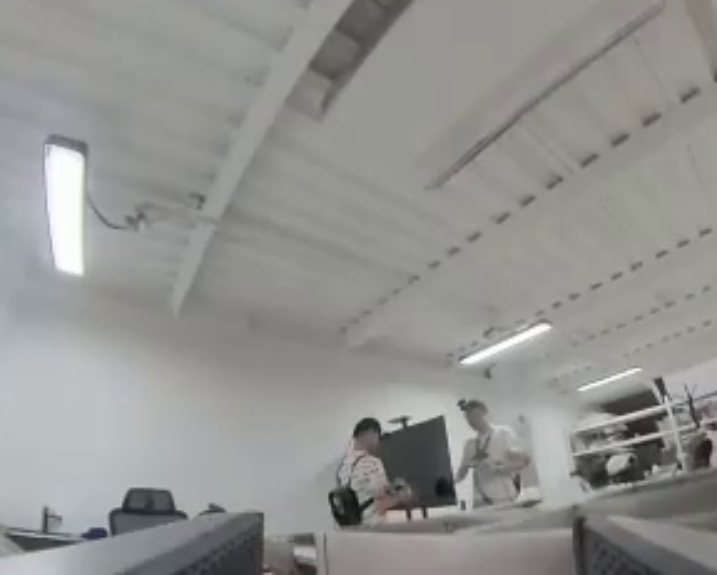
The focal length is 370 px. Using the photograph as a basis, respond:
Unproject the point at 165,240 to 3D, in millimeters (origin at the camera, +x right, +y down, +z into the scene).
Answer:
(-1479, -376, 2799)

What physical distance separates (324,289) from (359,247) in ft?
2.361

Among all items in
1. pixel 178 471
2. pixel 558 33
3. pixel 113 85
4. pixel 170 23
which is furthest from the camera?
pixel 178 471

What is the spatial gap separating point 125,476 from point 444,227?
3204 mm

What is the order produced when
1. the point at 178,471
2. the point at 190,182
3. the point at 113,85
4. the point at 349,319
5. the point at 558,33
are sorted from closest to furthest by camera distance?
the point at 558,33, the point at 113,85, the point at 190,182, the point at 178,471, the point at 349,319

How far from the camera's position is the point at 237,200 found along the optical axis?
8.259 ft

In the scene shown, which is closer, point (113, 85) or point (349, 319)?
point (113, 85)

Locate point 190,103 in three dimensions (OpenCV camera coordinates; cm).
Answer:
(-90.4, -98.0, 188.4)

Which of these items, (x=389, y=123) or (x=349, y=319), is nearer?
(x=389, y=123)

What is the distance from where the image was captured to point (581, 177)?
2202 mm

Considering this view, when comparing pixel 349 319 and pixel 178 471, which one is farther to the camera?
pixel 349 319

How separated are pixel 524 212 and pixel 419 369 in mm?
2682

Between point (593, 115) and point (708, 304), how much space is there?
3692 mm

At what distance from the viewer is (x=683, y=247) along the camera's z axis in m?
2.880

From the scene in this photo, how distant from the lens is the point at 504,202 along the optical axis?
2554mm

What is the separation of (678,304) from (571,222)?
2.726 meters

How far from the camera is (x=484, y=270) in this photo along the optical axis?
3300mm

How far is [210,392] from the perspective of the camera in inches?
129.53

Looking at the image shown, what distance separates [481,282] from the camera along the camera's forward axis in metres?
3.485

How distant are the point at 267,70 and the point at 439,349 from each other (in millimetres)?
3875

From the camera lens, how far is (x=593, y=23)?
1.179 meters

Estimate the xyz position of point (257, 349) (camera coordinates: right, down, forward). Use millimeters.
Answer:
(-1015, 608, 3712)

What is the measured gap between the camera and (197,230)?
8.560ft
